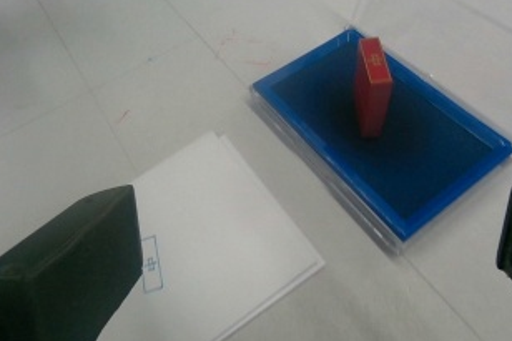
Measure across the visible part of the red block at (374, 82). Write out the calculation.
Actual size ≈ 5.1 cm
Edge pixels: (374, 37), (374, 137)
Apparent size = 137 - 37 = 100 px
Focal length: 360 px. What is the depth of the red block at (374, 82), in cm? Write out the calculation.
Depth = focal length * actual size / apparent size = 360 * 5.1 / 100 = 18.4 cm
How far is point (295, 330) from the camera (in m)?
0.168
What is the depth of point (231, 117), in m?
0.239
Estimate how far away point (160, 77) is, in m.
0.264
